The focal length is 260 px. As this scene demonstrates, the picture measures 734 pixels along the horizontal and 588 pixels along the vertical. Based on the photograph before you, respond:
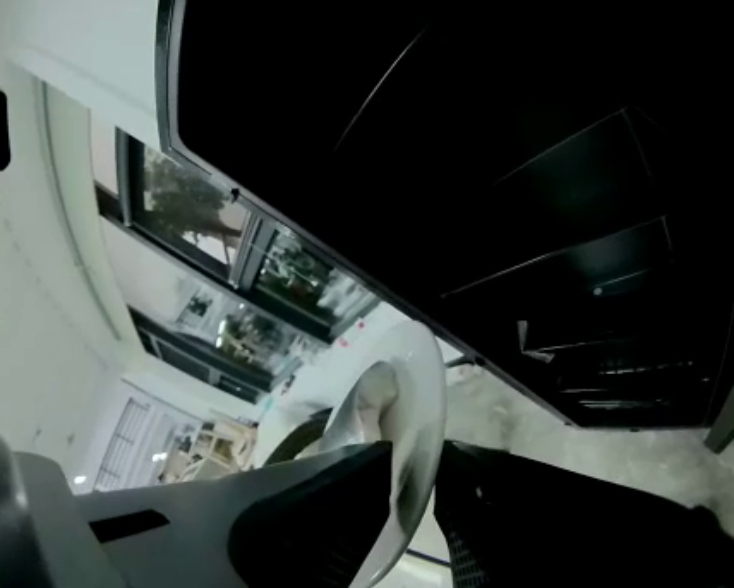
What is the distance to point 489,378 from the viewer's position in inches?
36.53

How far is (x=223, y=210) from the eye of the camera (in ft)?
3.678

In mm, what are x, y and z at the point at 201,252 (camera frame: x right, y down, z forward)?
(-917, -234, 1359)

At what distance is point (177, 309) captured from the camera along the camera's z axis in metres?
1.923

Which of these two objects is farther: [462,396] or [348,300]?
[348,300]

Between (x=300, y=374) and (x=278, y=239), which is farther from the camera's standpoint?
(x=300, y=374)

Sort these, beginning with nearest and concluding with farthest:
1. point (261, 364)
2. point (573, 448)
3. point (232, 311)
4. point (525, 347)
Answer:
point (525, 347) → point (573, 448) → point (232, 311) → point (261, 364)

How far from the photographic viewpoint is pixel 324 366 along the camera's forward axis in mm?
1580

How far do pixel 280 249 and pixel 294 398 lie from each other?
115.7 cm

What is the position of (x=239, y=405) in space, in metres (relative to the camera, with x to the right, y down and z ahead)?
(-1.611, 1.337, 2.960)

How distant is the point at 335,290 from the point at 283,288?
30.6 centimetres

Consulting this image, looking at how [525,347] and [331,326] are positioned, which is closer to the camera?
[525,347]

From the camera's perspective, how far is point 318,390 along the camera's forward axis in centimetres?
157.5

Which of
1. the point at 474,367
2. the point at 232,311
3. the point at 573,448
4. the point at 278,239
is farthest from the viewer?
the point at 232,311

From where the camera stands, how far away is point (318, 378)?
1621mm

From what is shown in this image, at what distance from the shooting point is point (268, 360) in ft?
7.513

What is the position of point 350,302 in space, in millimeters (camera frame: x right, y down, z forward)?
(-95, 49, 1521)

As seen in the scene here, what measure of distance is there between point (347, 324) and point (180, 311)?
146.8 cm

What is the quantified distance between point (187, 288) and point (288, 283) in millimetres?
841

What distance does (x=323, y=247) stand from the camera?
28.9cm

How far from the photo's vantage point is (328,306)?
61.81 inches

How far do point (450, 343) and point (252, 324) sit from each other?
181.4 centimetres

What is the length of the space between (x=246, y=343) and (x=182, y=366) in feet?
4.063
